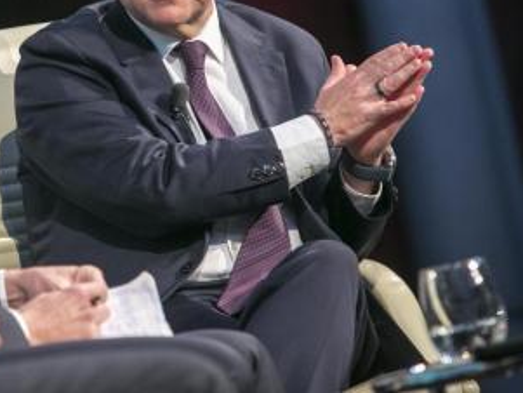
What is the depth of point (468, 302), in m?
4.023
